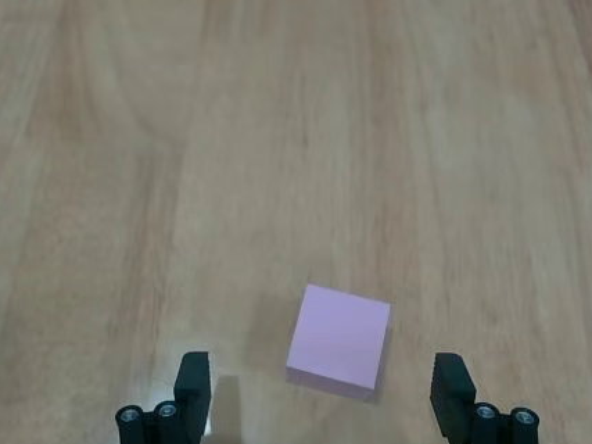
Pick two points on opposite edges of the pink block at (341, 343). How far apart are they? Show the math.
Actual size ≈ 2.9 cm
Edge pixels: (295, 332), (380, 353)
Size in the image = √((380 − 295)² + (353 − 332)²) = 88 px
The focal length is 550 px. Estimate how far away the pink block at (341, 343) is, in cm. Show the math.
Distance from the camera = focal length × actual size / size in the image = 550 × 2.9 / 88 = 18.1 cm
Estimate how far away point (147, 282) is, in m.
0.224
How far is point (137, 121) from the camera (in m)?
0.258
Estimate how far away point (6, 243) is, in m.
0.230
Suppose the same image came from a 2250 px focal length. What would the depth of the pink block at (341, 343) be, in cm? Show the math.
Distance from the camera = focal length × actual size / size in the image = 2250 × 2.9 / 88 = 74.1 cm
